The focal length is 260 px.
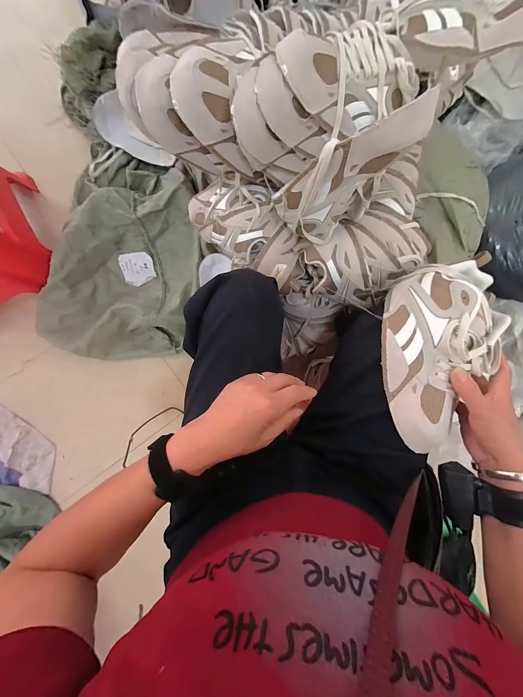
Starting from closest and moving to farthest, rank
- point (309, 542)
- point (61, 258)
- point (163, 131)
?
point (309, 542), point (163, 131), point (61, 258)

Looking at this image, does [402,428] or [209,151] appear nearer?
[402,428]

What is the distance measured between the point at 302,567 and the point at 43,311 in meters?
0.800

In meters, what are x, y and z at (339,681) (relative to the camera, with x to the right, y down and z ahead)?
(0.040, 0.169, 0.130)

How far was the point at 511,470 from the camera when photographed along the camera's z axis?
0.288 meters

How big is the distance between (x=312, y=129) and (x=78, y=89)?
74.8 cm

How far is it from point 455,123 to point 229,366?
2.885 ft

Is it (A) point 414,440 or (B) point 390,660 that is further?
(A) point 414,440

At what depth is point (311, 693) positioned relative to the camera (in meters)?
0.127

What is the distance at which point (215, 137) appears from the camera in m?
0.370

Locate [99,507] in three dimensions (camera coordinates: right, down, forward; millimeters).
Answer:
(-160, 157, 253)

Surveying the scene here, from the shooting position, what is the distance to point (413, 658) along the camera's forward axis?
0.142 meters

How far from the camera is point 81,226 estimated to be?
66.9 cm

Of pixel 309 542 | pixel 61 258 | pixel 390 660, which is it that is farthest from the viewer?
pixel 61 258

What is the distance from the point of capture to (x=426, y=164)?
0.577m

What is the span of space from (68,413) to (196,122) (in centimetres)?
83.7

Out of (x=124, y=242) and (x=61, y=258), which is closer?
(x=61, y=258)

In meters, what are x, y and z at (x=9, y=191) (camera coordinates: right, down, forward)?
(-0.633, -0.393, 0.644)

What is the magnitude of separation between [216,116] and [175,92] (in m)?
0.055

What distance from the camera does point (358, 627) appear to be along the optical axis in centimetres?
15.3

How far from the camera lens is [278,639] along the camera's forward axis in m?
0.143

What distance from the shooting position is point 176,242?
732 millimetres

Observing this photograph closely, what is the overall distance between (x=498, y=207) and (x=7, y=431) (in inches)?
56.20
